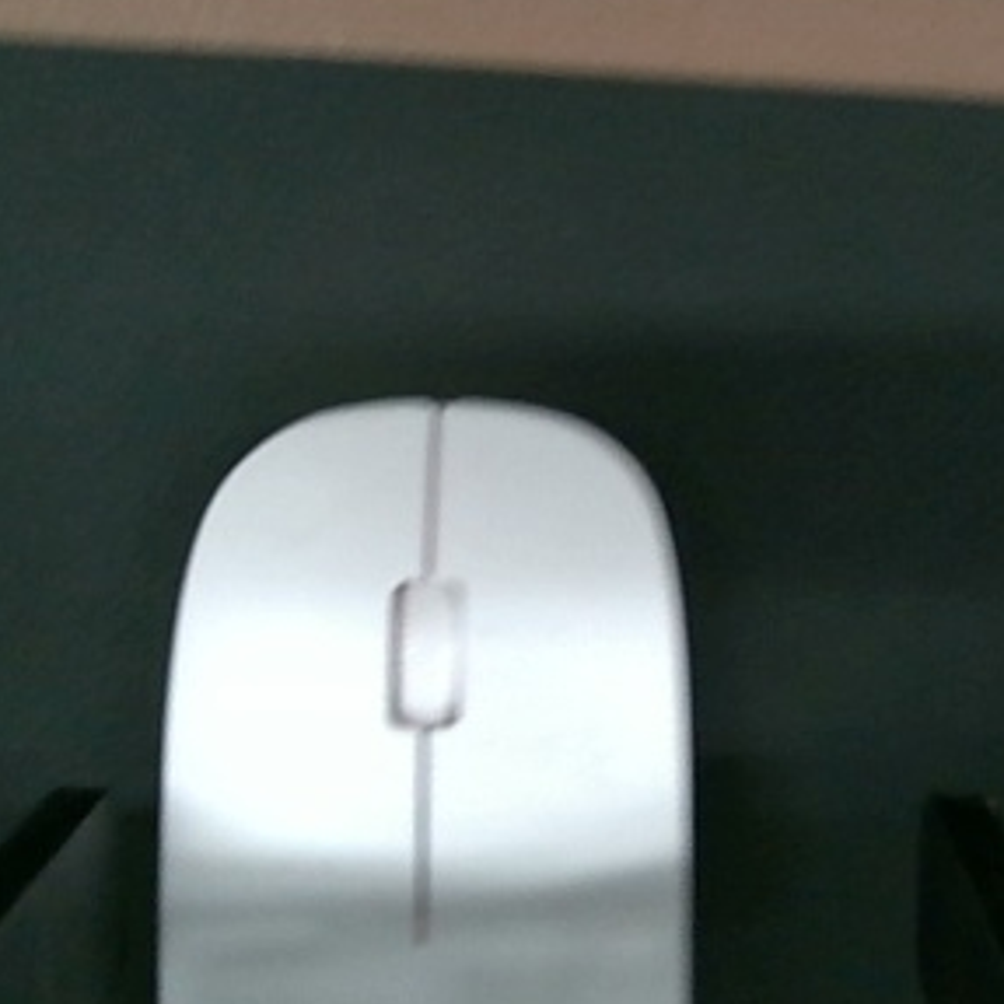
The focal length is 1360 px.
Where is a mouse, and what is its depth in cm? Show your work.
Pixel: (428, 855)
Opposite edges: (162, 788), (687, 788)
Apparent size = 687 - 162 = 525 px
True size ≈ 5.6 cm
Distance = focal length × true size / apparent size = 1360 × 5.6 / 525 = 14.5 cm
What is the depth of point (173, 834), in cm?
14.1
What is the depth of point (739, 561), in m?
0.170
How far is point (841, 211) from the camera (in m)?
0.171
